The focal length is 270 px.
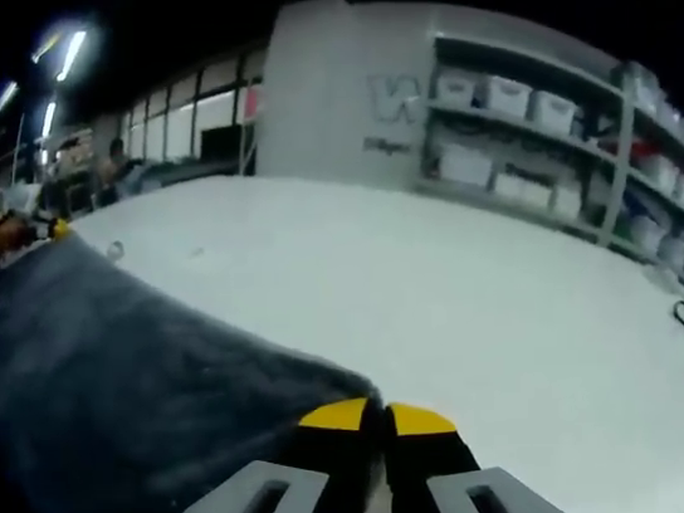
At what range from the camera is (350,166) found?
96.30 inches

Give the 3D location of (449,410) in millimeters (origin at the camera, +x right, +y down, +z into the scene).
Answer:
(52, 76, 108)

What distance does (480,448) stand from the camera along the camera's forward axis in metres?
0.085

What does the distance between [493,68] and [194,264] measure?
242.9 centimetres

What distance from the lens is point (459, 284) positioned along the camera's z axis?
234mm

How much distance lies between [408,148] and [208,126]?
3.184 metres

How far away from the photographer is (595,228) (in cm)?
122.5

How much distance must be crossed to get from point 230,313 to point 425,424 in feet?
0.482

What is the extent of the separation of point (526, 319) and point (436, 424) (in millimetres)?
157

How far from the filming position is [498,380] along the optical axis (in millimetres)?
124

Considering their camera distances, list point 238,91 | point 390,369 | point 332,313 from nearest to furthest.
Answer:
point 390,369, point 332,313, point 238,91

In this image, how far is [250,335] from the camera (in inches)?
6.10

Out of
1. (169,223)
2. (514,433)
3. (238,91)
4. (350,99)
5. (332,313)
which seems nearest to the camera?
(514,433)

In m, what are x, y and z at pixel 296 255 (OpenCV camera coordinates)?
(-0.047, -0.001, 0.272)

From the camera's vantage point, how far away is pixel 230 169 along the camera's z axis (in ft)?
7.975

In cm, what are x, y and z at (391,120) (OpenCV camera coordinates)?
(41.4, -124.8, 216.3)

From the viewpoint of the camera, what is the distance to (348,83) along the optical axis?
7.035 ft

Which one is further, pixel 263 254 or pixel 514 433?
pixel 263 254

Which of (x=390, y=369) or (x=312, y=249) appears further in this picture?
(x=312, y=249)

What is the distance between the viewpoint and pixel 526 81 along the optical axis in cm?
149.2

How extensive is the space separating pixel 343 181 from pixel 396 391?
2515 millimetres

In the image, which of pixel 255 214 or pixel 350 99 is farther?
pixel 350 99

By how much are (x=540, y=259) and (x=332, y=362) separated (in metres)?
0.360
